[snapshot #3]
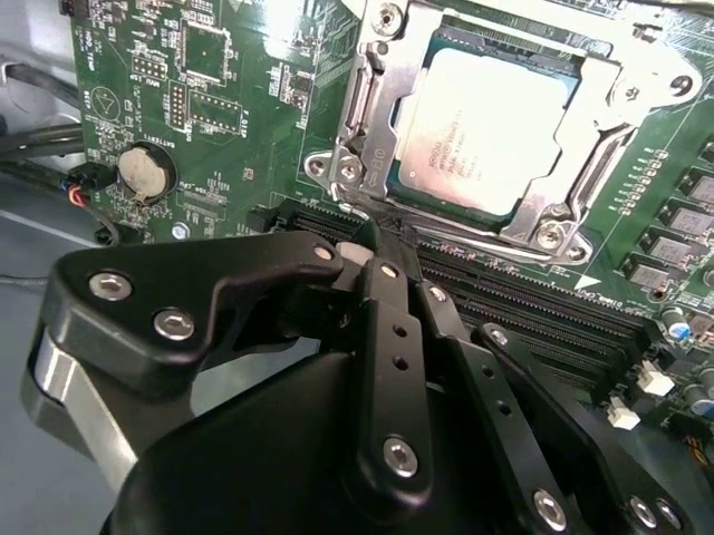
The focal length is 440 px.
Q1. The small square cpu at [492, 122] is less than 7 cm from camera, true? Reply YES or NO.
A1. NO.

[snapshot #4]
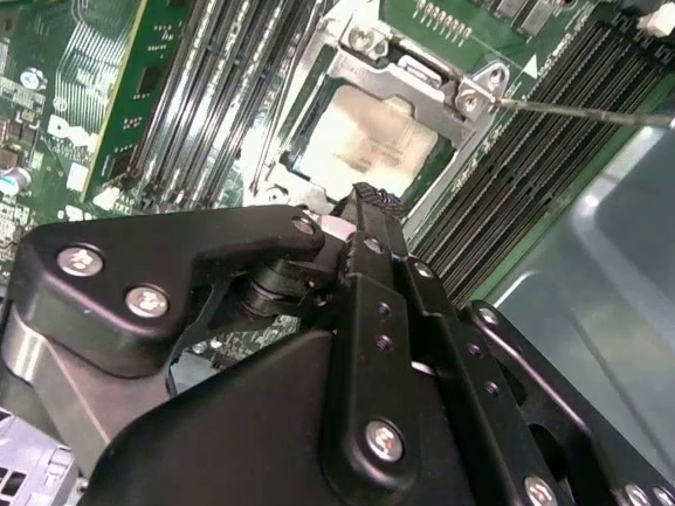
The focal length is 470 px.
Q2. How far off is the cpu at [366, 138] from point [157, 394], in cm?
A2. 12.9 cm.

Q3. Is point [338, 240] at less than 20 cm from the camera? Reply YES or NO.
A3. YES.

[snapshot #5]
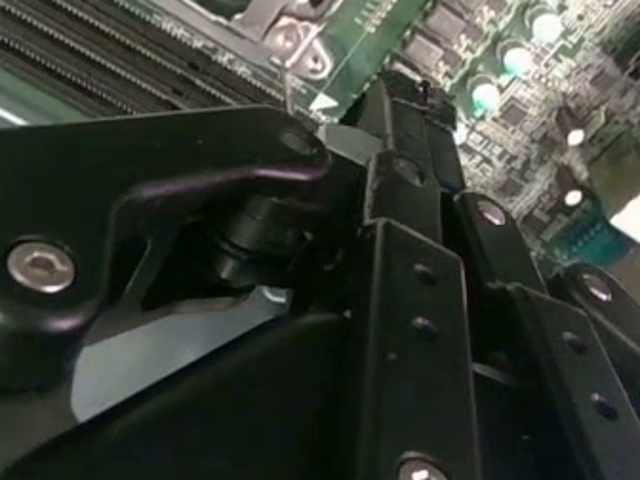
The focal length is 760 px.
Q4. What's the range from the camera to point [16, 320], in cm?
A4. 6.6 cm.

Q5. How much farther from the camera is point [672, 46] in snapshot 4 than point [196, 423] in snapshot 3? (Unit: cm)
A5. 9.1 cm.

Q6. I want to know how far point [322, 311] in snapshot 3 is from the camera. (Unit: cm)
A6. 11.0 cm.

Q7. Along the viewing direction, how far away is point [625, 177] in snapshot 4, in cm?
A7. 18.5 cm.

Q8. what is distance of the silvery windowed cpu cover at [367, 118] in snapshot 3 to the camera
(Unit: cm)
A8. 13.8 cm.

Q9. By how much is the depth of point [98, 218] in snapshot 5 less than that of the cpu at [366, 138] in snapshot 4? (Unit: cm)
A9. 9.4 cm.

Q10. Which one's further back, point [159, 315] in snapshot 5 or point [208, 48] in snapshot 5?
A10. Point [208, 48] in snapshot 5.

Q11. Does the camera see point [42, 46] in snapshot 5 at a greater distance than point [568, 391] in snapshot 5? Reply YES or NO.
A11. YES.

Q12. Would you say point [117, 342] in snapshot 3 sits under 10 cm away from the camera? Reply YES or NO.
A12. YES.

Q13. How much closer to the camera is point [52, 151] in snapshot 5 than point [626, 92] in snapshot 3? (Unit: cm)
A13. 3.4 cm.

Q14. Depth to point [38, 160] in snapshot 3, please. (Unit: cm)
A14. 20.7 cm.

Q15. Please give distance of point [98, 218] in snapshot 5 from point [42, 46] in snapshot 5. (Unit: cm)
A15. 16.2 cm.

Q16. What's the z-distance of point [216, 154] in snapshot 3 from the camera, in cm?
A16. 16.3 cm.

